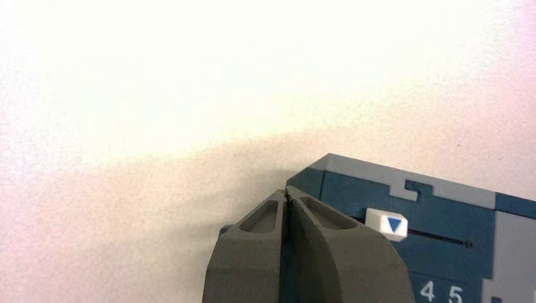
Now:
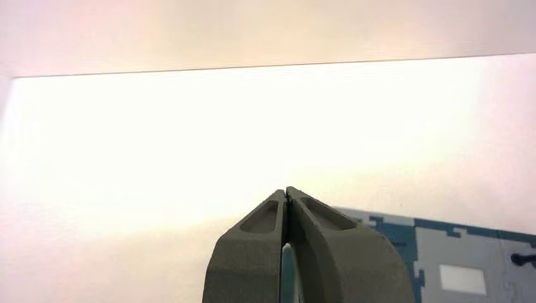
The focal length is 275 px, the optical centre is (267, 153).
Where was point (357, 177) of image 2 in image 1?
[388, 102]
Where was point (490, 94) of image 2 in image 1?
out of view
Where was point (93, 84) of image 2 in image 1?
out of view
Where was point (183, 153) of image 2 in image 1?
[89, 69]
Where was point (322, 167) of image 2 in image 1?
[329, 87]
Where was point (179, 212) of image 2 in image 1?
[85, 170]
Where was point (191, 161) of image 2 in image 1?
[104, 82]
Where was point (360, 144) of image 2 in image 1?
[394, 48]
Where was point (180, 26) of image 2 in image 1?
out of view
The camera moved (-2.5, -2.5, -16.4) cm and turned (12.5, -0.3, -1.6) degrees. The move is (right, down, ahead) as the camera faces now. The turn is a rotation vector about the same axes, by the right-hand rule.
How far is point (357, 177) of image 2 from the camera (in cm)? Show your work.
Same point in image 1: (388, 102)
Lens distortion: small
With the camera's turn undone = (388, 102) rotated by (-12.5, 0.3, 1.6) degrees = (388, 166)
Disparity in x = 388 - 357 = 31 px
Pixels from centre = 388 - 267 = 121 px
Depth = (focal length * move right - pixels from centre * move ahead) / disparity = (275 * (-2.5) - 121 * (-16.4)) / 31 = (-687.5 - (-1984.4)) / 31 = 1296.9 / 31 = 41.8 cm
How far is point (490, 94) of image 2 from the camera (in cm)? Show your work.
Same point in image 1: out of view, so can't triangulate
Estimated depth ~ 50.2 cm
